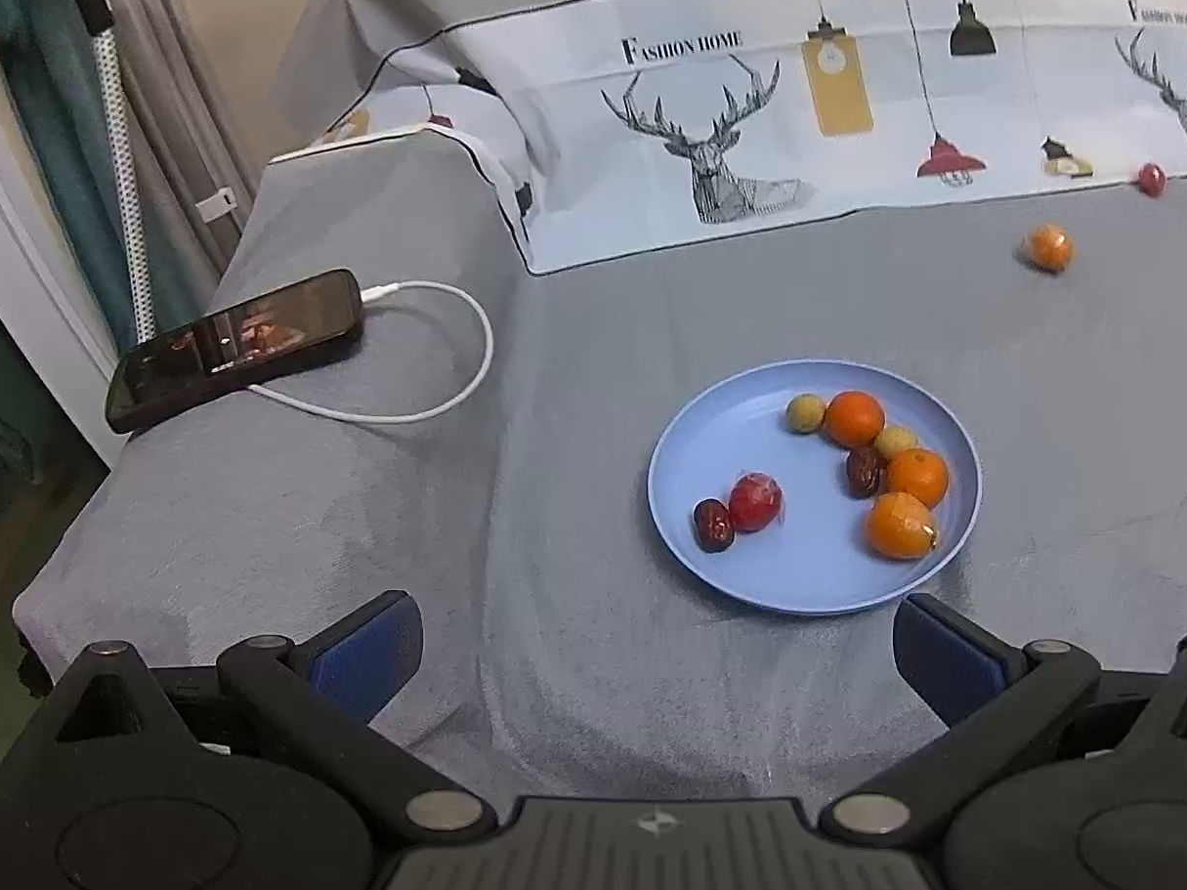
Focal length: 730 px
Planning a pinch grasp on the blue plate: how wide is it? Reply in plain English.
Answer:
It measures about 20cm.
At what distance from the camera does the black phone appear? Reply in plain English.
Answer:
36cm or so.
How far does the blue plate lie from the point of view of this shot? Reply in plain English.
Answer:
40cm, roughly.
